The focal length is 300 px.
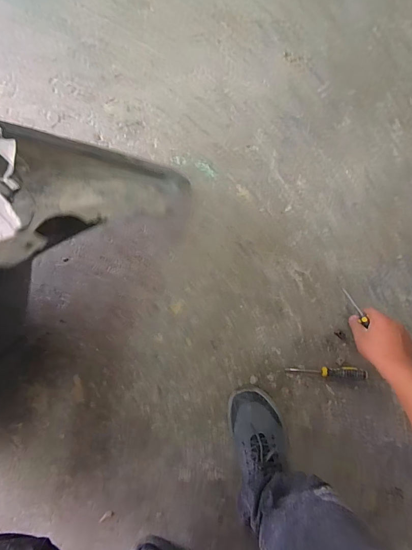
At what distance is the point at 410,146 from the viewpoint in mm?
644

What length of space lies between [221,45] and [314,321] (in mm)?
601

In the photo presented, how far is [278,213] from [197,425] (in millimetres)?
490

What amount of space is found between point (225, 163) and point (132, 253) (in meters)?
0.275

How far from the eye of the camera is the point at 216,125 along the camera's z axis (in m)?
0.662

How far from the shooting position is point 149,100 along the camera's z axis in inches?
26.64

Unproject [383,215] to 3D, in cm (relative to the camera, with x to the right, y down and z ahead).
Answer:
(36.9, -11.8, 64.6)

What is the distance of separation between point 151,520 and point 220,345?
1.360ft

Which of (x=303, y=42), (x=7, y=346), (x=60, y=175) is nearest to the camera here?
(x=7, y=346)

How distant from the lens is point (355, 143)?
0.651 meters

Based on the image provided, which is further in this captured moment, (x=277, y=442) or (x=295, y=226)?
(x=295, y=226)

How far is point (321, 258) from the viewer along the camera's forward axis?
643 mm

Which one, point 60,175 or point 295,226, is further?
point 295,226

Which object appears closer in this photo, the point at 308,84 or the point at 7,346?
the point at 7,346

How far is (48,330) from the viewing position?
655 millimetres

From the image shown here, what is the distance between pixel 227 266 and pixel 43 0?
2.247 feet

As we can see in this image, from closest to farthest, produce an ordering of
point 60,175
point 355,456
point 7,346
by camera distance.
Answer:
point 7,346 < point 60,175 < point 355,456

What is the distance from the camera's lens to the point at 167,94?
2.214 ft

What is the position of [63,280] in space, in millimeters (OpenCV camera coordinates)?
(-326, 17, 668)

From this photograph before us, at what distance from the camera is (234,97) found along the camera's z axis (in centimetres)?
66.2

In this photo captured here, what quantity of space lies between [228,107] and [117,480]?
2.753ft

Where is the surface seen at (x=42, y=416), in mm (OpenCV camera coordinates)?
(-372, 325, 629)

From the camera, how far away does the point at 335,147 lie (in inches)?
25.66
